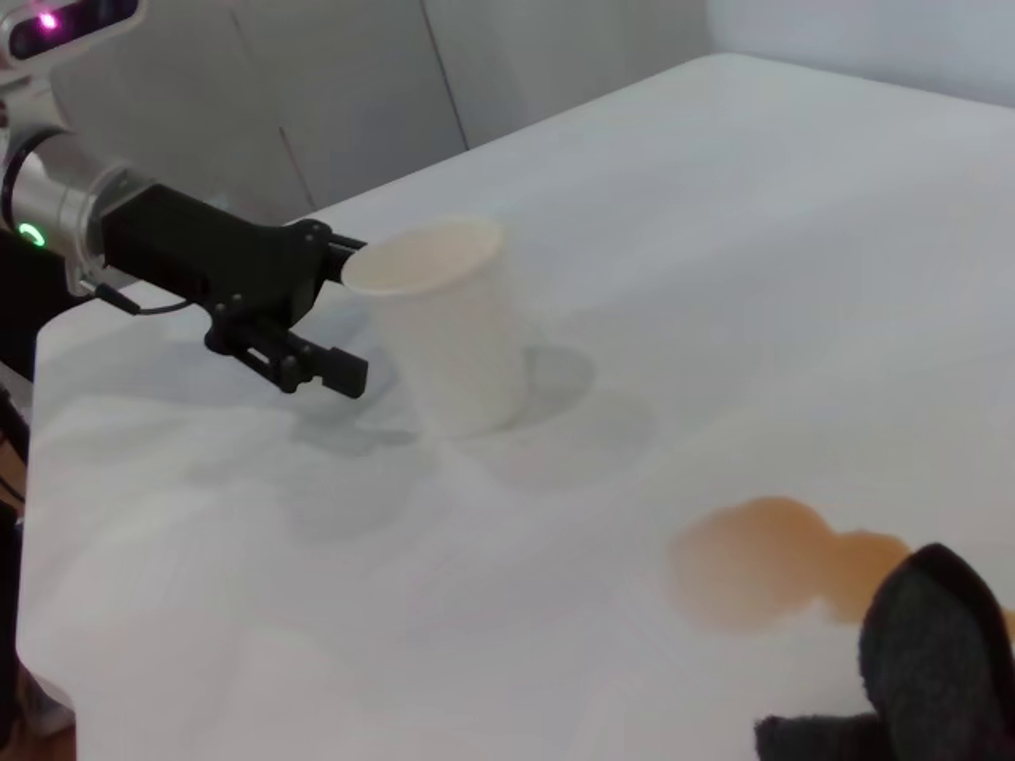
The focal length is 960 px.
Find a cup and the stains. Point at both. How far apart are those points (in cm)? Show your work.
Cup: pixel (452, 324), depth ~ 40.2 cm
Stains: pixel (769, 558), depth ~ 33.0 cm
Offset in the image plane ~ 14.2 cm
Depth offset = 40.2 - 33.0 = 7.2 cm
Total distance = sqrt(offset in the image plane**2 + depth offset**2) = sqrt(14.2**2 + 7.2**2) = 15.9 cm
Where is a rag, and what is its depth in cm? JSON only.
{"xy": [938, 657], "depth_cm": 23.3}
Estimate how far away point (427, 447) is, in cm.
44.1
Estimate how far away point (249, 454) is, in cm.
47.7
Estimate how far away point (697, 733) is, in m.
0.280
